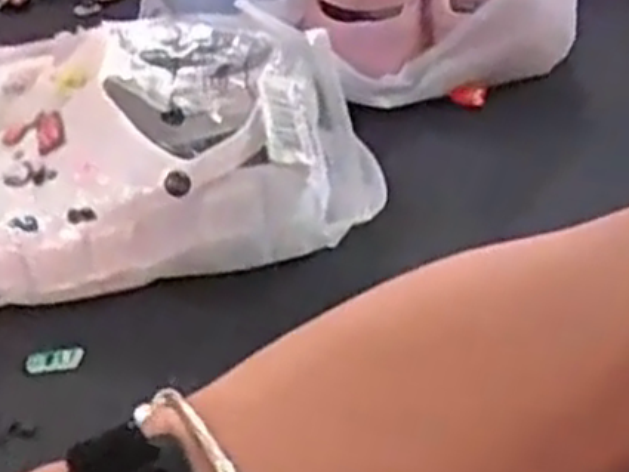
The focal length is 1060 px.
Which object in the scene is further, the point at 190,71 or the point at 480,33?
the point at 480,33

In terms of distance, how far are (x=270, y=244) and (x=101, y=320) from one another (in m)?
0.11

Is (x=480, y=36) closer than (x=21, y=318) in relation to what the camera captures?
No

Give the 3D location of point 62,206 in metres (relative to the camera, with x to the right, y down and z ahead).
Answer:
(-0.149, -0.017, 0.625)

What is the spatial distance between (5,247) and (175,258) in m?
0.10

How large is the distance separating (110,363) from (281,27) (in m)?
0.26

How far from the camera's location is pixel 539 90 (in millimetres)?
814

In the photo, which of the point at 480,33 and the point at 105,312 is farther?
the point at 480,33

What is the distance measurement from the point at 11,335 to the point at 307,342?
381mm

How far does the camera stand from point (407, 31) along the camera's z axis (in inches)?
31.01

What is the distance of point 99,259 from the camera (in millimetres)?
636

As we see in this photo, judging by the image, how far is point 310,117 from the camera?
25.64 inches

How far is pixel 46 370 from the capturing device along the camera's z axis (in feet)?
2.00

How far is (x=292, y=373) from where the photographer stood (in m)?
0.30

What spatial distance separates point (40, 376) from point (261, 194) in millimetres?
166

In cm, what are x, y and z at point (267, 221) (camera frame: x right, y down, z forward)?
(-2.9, -0.8, 63.4)

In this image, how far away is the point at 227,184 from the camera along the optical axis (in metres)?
0.62

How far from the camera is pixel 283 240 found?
0.64 meters

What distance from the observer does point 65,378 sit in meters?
0.60

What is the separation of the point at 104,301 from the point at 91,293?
11 mm

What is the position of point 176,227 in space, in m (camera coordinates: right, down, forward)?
(-0.082, -0.005, 0.631)
